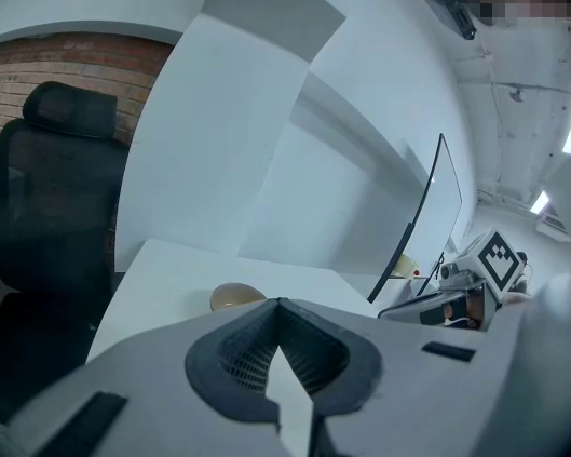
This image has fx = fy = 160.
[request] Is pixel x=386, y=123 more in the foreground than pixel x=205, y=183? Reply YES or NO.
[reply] NO
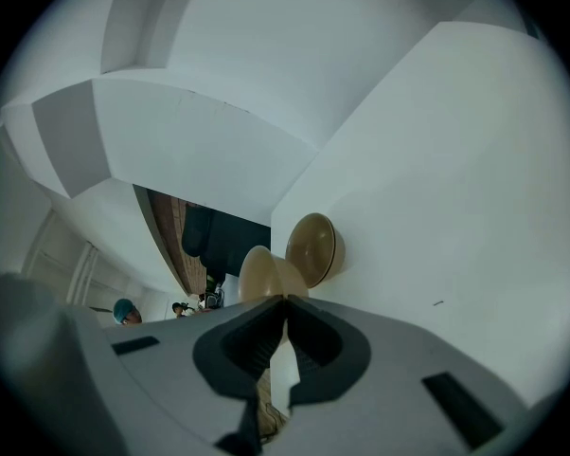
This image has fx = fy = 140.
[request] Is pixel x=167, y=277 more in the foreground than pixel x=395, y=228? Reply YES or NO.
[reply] NO
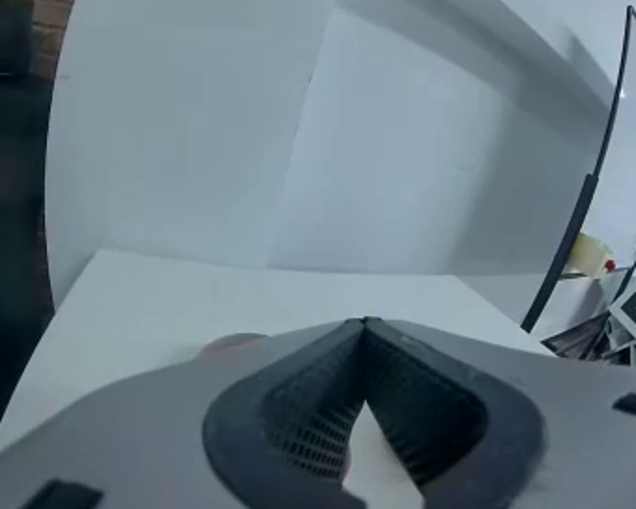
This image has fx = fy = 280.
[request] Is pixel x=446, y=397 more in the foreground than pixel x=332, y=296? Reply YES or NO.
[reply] YES
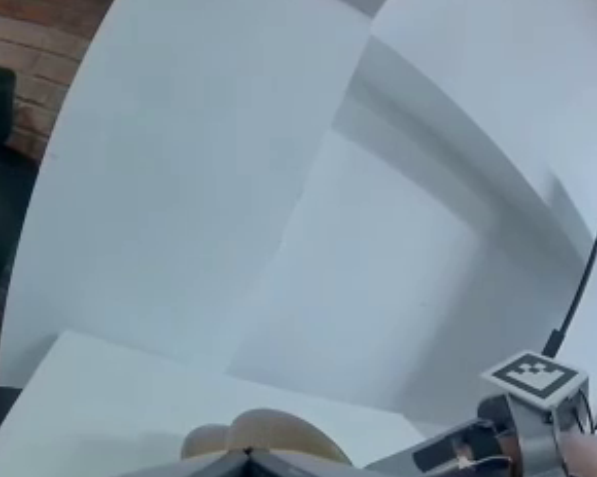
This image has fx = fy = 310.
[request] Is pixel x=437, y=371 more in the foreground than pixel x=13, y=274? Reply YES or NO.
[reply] NO
